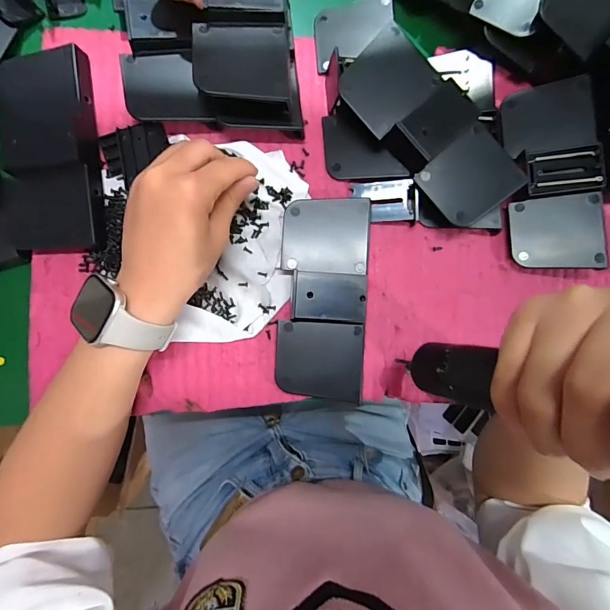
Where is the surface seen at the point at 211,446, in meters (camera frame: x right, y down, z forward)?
(-0.128, 0.194, 0.514)

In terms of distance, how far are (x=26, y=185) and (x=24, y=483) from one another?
0.23m

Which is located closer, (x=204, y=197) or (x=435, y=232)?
(x=204, y=197)

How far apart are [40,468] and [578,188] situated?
46.7cm

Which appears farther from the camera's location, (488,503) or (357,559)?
(488,503)

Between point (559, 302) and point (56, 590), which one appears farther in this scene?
point (56, 590)

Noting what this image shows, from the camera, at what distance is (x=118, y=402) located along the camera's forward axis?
27.4 centimetres

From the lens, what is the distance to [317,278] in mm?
292

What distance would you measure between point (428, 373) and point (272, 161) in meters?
0.22

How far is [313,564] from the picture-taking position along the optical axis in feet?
0.84

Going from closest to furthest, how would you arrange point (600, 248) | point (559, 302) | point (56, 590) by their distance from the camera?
point (559, 302)
point (56, 590)
point (600, 248)

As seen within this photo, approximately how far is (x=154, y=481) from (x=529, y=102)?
0.64 m

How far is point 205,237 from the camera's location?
0.820ft

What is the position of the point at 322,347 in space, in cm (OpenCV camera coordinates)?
(1.4, 3.5, 30.6)

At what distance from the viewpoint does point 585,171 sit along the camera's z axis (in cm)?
31.3

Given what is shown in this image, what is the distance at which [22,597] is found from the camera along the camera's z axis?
0.22 meters

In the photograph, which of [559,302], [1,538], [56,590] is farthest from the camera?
[1,538]

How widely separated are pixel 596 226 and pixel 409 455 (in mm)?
371

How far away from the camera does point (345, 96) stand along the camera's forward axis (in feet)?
0.99

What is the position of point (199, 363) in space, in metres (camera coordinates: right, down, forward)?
(-0.088, 0.049, 0.313)

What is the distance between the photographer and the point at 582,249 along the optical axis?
31.3cm

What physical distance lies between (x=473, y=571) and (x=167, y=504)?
0.41 meters

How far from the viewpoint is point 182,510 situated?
0.49m
